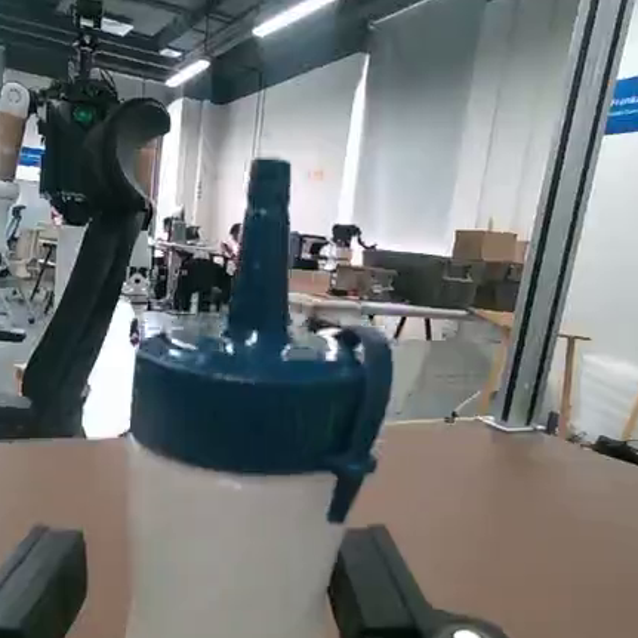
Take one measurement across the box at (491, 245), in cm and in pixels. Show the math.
Physical size ≈ 28.7 cm
Edges: (455, 244), (516, 247)
Apparent size = √((516 − 455)² + (247 − 244)²) = 61 px
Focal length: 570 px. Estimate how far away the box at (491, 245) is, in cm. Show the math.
Depth = focal length × physical size / apparent size = 570 × 28.7 / 61 = 268.2 cm
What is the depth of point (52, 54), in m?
5.867
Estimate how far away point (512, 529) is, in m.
0.415
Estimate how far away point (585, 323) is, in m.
3.287
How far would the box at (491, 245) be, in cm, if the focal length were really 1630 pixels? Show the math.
Depth = focal length × physical size / apparent size = 1630 × 28.7 / 61 = 766.9 cm
